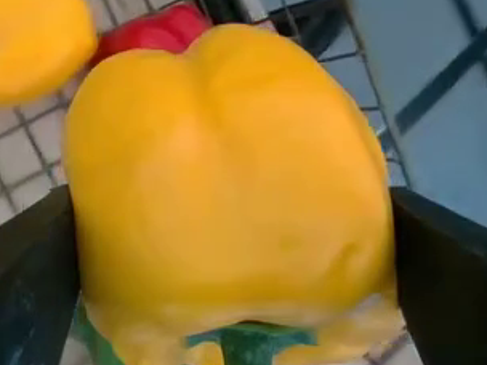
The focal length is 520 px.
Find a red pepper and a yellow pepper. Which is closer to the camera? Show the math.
Red pepper: at (164, 31), depth ≈ 26.4 cm
Yellow pepper: at (4, 24), depth ≈ 22.4 cm
Comparison: 22.4 < 26.4
Closer to the camera: yellow pepper
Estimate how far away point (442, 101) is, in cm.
173.9
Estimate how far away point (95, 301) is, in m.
0.10
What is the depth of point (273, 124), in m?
0.09
